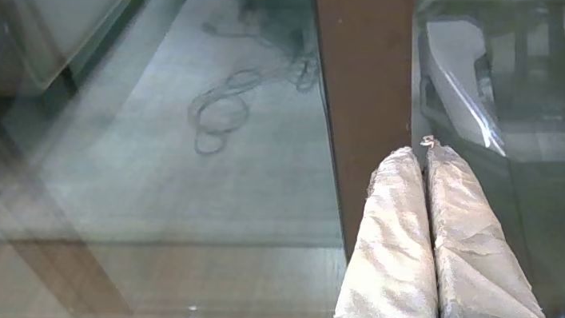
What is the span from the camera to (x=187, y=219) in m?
0.789

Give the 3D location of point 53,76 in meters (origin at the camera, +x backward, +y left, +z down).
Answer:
(-0.626, 0.246, -0.089)

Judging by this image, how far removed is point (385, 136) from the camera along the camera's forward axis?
561 mm

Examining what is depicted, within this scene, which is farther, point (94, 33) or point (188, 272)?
point (188, 272)

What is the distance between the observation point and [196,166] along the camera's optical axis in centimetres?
70.2

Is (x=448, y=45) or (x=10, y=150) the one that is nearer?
(x=448, y=45)

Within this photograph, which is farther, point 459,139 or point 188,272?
point 188,272

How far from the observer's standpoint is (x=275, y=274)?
87.4cm

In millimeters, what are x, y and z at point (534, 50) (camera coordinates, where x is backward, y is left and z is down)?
(-510, -260, -114)

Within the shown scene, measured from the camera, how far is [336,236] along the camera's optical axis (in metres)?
0.762

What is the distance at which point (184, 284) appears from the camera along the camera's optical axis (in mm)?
924

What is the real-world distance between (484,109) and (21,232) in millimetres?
709

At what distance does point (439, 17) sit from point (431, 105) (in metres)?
0.110

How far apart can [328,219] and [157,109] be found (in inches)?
10.68

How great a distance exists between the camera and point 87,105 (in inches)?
25.69

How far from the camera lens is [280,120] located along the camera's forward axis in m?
0.622

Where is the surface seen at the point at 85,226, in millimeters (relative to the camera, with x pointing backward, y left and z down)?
(-831, 289, 103)

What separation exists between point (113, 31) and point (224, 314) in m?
0.596

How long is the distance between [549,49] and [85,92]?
1.677 ft

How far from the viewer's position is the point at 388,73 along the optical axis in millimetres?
498

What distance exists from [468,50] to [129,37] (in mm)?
348
